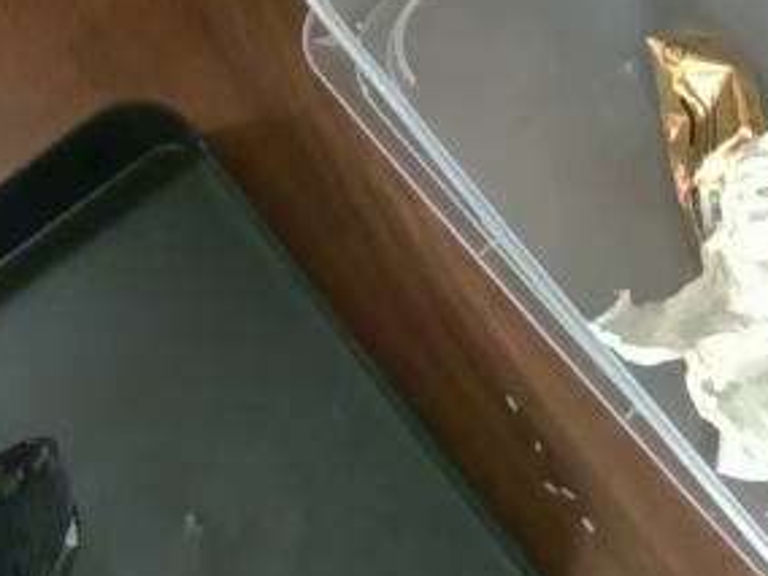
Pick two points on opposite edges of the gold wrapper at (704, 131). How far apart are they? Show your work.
Real span ~ 3.9 cm
Edges: (665, 140), (763, 119)
Span in the image = sqrt((763 - 665)**2 + (140 - 119)**2) = 100 px
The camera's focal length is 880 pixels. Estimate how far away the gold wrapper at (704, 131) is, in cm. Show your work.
Depth = focal length * real span / span in the image = 880 * 3.9 / 100 = 34.3 cm
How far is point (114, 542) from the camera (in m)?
0.33
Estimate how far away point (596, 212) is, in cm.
35.5
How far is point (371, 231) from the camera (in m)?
0.35
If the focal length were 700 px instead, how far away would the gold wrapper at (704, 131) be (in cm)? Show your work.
Depth = focal length * real span / span in the image = 700 * 3.9 / 100 = 27.3 cm
